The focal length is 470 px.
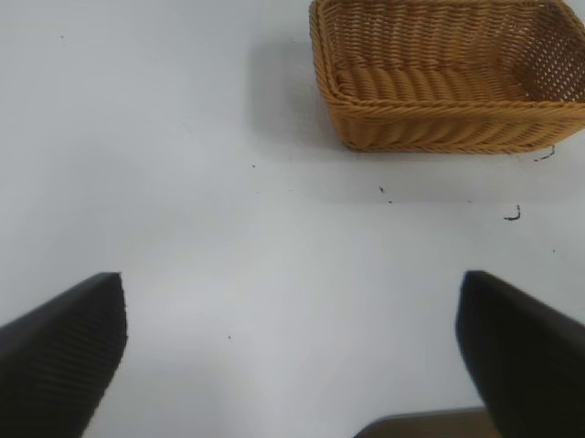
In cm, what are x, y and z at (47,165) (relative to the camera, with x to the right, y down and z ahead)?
(-22.3, -3.7, 42.4)

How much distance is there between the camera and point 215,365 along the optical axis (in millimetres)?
322

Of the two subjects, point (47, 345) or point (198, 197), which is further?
point (198, 197)

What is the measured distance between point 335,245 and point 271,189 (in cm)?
7.9

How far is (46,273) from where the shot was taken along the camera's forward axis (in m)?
0.358

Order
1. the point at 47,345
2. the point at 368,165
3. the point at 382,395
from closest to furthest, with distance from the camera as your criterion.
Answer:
the point at 47,345 → the point at 382,395 → the point at 368,165

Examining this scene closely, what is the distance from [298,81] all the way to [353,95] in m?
0.071

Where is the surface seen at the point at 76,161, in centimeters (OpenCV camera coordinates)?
(-20.0, -4.1, 42.8)

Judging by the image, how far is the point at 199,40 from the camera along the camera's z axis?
547 millimetres

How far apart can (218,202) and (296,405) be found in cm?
17.8

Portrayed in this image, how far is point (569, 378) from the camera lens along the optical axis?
3.06 inches

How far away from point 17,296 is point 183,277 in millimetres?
118

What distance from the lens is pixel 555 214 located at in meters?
0.414

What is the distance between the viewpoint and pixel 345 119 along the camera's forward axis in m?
0.388

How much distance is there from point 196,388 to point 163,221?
0.141m

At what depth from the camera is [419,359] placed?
330 millimetres

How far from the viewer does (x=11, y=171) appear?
418mm

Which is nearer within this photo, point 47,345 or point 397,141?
point 47,345

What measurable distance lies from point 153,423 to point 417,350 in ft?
0.596

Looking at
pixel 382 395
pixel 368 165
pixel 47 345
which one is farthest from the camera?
pixel 368 165

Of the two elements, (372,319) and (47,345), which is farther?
(372,319)

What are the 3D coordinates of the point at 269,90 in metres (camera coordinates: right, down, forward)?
(-0.031, -0.124, 0.502)

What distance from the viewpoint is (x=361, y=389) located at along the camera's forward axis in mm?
317
